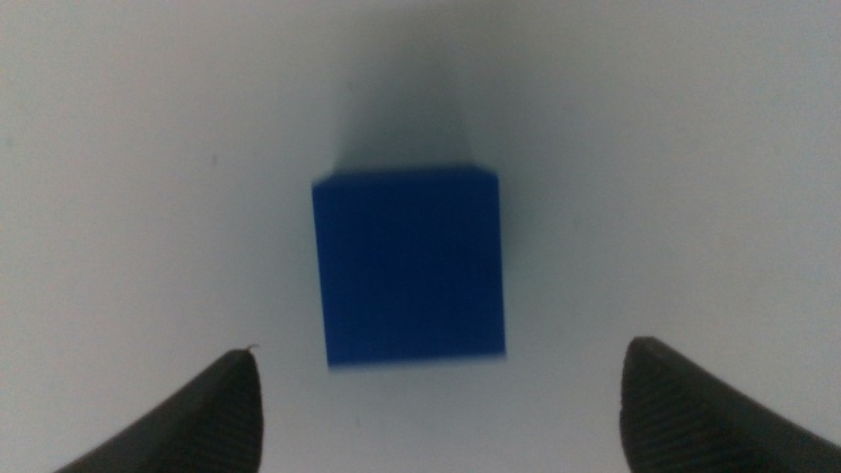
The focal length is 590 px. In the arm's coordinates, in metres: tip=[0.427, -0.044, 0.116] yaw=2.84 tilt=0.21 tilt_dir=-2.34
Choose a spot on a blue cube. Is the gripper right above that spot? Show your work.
Blue cube: at (410, 267)
Going straight down, the gripper lands at: (419, 317)
Error right in the image ~ -0.001 m
Error up in the image ~ 0.014 m
Image right, in the arm's axes = (cos(yaw), sin(yaw)) = (cos(2.84), sin(2.84)) = (-0.955, 0.297)
Image up, in the arm's axes = (-sin(yaw), cos(yaw)) = (-0.297, -0.955)
Move = error right * image right + error up * image up = -0.001 * (-0.955, 0.297) + 0.014 * (-0.297, -0.955) = (-0.003, -0.014) m
Target = tip + move = (0.427, -0.044) + (-0.003, -0.014) = (0.424, -0.058) m
Distance to move = sqrt((-0.003)**2 + (-0.014)**2) = 0.014 m
Lined up (within 0.02 m)? 0.014 < 0.02, so yes
